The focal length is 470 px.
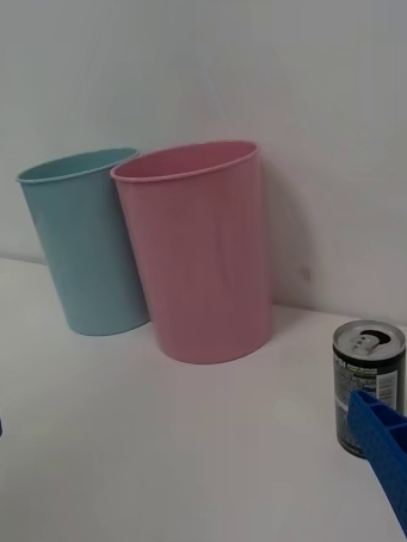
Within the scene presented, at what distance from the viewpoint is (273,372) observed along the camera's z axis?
1.672 feet

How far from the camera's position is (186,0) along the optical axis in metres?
0.53

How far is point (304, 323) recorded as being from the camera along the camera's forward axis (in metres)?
0.59

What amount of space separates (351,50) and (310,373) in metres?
0.33

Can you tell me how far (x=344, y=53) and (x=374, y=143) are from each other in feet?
0.31

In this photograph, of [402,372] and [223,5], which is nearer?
[402,372]

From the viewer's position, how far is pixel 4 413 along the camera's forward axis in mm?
504

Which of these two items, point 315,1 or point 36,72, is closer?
point 315,1

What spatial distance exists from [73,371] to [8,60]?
51.6 centimetres

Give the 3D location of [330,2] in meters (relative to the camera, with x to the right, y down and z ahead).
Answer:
(0.122, -0.259, 0.460)

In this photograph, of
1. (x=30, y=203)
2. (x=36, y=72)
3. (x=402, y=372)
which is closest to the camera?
(x=402, y=372)

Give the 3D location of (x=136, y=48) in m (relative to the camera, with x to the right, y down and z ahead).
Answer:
(-0.086, -0.286, 0.596)

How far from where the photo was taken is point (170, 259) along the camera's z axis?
1.610 feet

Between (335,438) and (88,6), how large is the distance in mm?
595

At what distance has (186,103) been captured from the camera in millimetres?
590

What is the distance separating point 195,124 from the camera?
23.48 inches

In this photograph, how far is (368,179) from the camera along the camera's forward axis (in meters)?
0.51

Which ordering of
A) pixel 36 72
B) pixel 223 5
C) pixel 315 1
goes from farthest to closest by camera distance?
pixel 36 72, pixel 223 5, pixel 315 1

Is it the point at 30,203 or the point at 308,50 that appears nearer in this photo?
the point at 308,50

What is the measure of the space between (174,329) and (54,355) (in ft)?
0.60

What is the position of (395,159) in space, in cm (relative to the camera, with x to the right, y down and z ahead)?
(19.4, -11.4, 48.9)

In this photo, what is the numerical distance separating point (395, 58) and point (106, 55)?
36.7cm

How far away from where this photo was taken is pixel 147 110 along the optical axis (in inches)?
24.70
